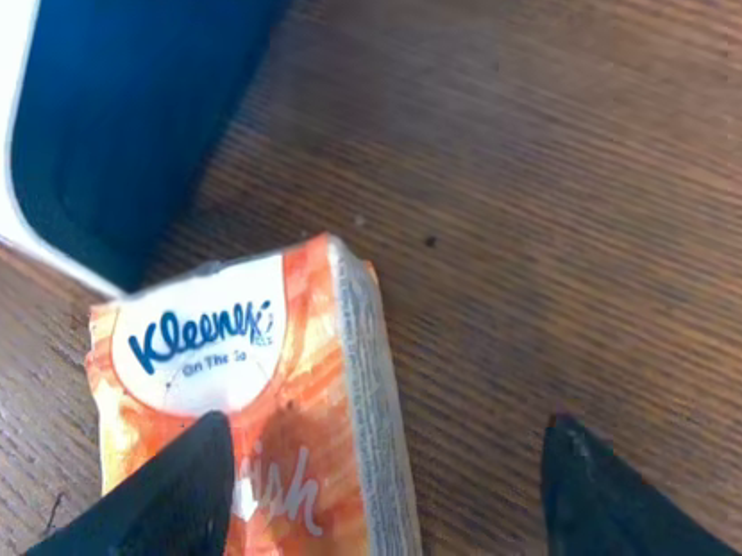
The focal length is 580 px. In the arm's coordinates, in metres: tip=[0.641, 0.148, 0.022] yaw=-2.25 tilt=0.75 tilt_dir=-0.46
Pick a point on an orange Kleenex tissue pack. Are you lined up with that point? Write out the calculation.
Orange Kleenex tissue pack: at (260, 369)
Where the gripper would land if lowered straight down: (378, 445)
Offset right in the picture ~ -0.019 m
Offset up in the picture ~ 0.012 m
Picture right, in the arm's axes = (cos(yaw), sin(yaw)) = (cos(-2.25), sin(-2.25)) = (-0.628, -0.778)
Picture up, in the arm's axes = (-sin(yaw), cos(yaw)) = (0.778, -0.628)
Move = offset right * picture right + offset up * picture up = -0.019 * (-0.628, -0.778) + 0.012 * (0.778, -0.628) = (0.021, 0.007) m
New position = tip + move = (0.641, 0.148) + (0.021, 0.007) = (0.662, 0.155) m
Distance to move = sqrt(0.021**2 + 0.007**2) = 0.022 m
Lined up (within 0.02 m)? 0.022 >= 0.02, so no
